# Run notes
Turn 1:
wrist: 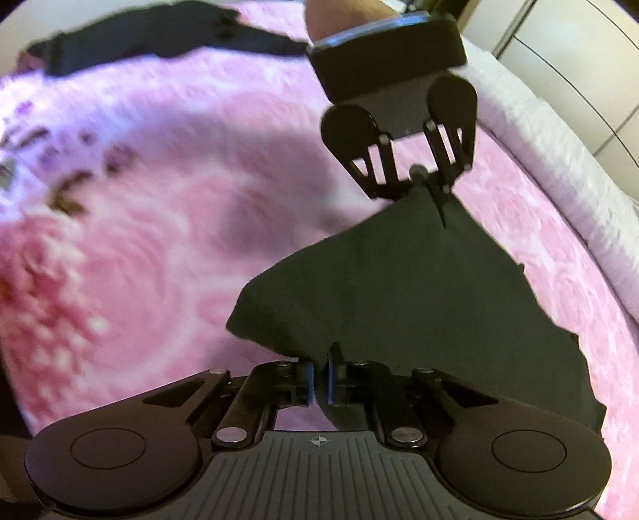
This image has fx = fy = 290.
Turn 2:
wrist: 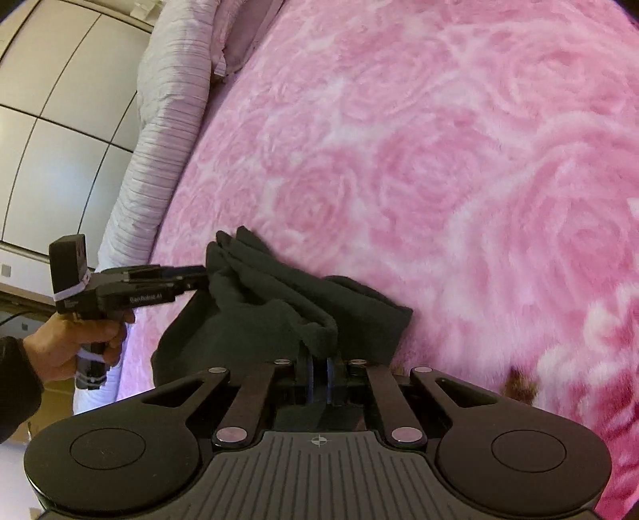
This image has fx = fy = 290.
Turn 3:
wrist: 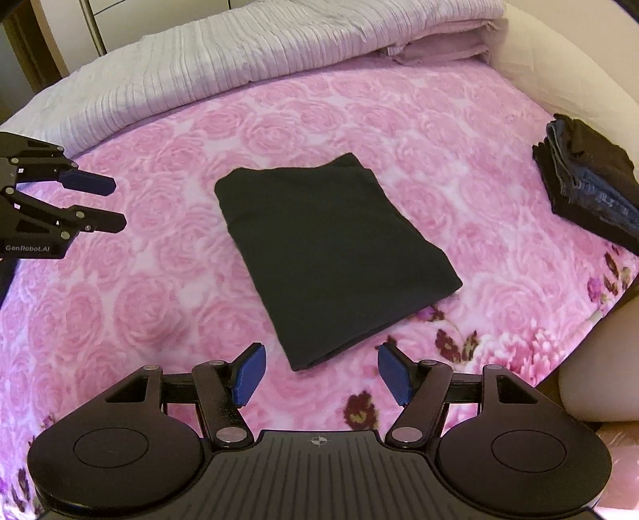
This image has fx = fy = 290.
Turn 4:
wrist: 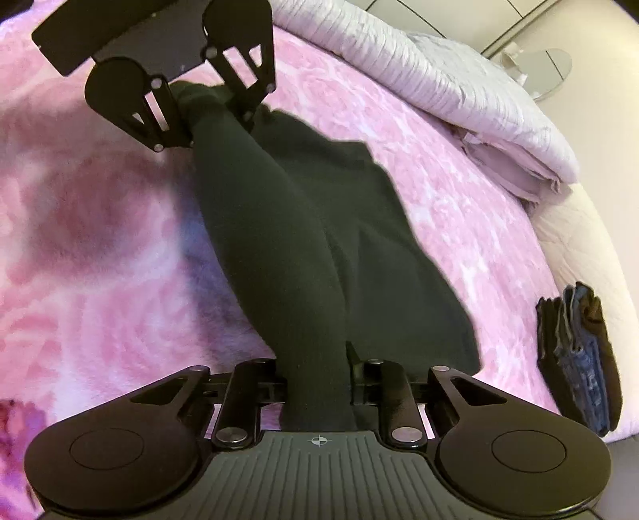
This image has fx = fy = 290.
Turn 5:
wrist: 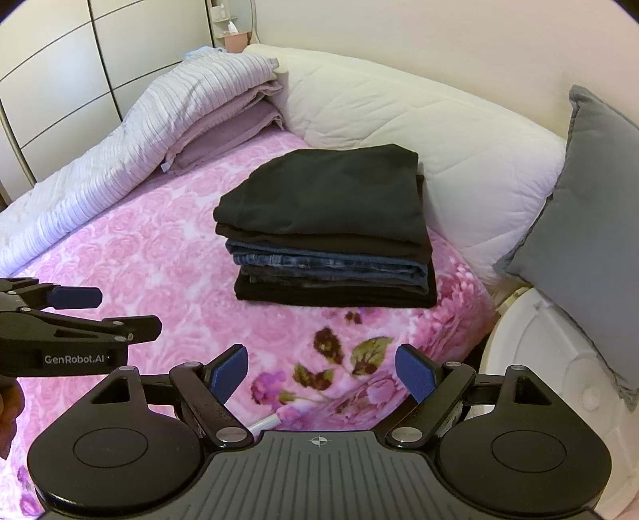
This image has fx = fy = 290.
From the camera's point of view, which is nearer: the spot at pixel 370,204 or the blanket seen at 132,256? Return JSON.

{"value": "spot at pixel 370,204"}

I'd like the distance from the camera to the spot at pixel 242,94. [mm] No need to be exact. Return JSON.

{"value_mm": 861}

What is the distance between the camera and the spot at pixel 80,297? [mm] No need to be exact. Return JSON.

{"value_mm": 200}

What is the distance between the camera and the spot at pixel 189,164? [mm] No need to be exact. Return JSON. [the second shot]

{"value_mm": 555}

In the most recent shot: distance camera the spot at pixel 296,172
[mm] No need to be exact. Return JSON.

{"value_mm": 509}

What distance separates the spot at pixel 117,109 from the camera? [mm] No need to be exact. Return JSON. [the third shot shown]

{"value_mm": 484}

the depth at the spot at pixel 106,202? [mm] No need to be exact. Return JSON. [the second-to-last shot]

{"value_mm": 155}

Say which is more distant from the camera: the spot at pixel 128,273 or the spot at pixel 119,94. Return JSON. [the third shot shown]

{"value": "spot at pixel 119,94"}

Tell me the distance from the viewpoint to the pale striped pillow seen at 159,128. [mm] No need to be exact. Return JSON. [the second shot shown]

{"value_mm": 505}

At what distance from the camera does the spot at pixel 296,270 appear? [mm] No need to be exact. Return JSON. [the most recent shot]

{"value_mm": 475}

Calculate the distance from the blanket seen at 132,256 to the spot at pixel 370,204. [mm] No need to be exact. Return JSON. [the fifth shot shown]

{"value_mm": 596}

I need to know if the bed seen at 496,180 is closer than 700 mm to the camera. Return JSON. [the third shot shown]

{"value": true}

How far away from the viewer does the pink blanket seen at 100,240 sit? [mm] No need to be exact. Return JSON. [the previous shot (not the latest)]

{"value_mm": 145}

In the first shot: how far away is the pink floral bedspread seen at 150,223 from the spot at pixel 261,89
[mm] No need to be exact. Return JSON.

{"value_mm": 241}

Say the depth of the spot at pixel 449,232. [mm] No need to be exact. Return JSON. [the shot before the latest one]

{"value_mm": 388}

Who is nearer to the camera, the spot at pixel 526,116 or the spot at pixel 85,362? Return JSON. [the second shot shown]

{"value": "spot at pixel 526,116"}

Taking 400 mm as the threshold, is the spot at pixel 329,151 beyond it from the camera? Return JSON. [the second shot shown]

{"value": false}

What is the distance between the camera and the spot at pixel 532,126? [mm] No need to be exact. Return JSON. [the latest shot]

{"value_mm": 402}

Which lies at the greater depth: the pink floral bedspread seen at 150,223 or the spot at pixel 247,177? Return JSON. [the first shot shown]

{"value": "spot at pixel 247,177"}

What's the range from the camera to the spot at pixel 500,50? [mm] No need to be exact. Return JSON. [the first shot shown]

{"value_mm": 1177}

